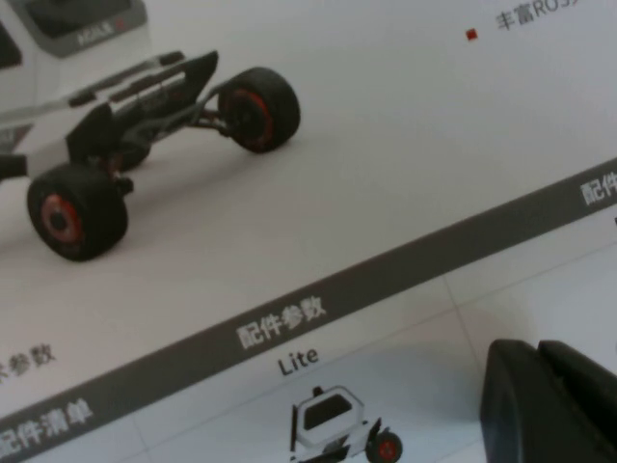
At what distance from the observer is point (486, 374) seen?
0.118 metres

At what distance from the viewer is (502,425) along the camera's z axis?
0.337 ft

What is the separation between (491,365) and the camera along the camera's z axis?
4.45 inches

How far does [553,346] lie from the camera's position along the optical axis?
0.352 ft

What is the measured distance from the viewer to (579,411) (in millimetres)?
84

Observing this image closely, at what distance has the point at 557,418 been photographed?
0.082 meters

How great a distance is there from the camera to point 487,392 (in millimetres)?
116

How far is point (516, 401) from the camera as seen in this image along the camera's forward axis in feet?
0.298

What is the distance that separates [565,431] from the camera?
3.10 inches
